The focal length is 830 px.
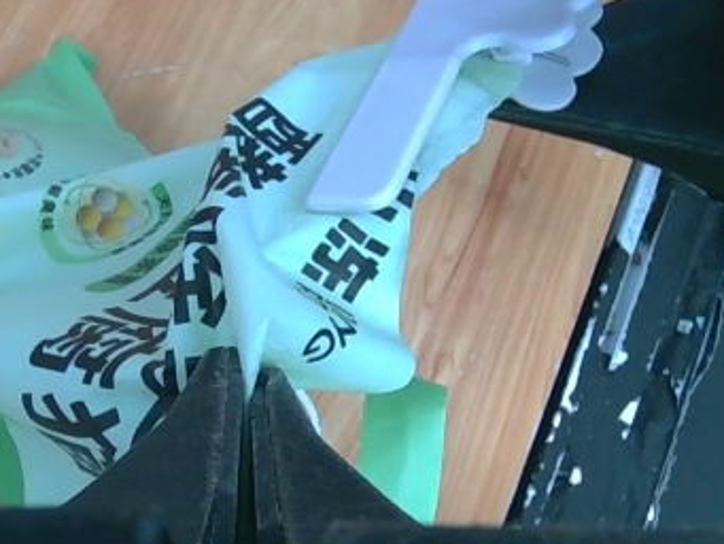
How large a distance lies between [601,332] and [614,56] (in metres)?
0.235

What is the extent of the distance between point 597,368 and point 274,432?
342mm

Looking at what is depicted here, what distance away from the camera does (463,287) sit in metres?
0.400

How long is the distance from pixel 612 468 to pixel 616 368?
0.048m

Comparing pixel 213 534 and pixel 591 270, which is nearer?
pixel 213 534

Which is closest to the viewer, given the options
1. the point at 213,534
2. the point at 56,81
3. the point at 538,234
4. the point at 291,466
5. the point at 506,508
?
the point at 213,534

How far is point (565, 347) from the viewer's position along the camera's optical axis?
0.417 metres

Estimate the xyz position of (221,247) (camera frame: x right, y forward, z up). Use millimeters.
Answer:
(-27, 159, 5)

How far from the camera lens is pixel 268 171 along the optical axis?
0.576 ft

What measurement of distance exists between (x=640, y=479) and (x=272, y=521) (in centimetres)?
37.8

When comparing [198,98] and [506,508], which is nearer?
[198,98]

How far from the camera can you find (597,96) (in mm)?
208

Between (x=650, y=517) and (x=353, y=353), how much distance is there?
31.1 cm

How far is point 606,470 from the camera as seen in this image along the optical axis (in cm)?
41.4

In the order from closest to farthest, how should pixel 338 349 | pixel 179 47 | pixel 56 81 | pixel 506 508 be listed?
pixel 338 349, pixel 56 81, pixel 179 47, pixel 506 508

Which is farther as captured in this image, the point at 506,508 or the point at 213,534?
the point at 506,508

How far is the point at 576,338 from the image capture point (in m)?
0.422

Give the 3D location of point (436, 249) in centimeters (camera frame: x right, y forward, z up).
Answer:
(3.4, 39.7, 1.0)

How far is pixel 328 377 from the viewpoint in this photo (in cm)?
15.3

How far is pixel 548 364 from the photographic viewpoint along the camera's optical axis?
411 millimetres

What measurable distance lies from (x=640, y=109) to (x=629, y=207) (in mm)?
250

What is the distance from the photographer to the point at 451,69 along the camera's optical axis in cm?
17.5

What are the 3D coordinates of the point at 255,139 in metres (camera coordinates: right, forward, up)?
(-0.024, 0.182, 0.029)
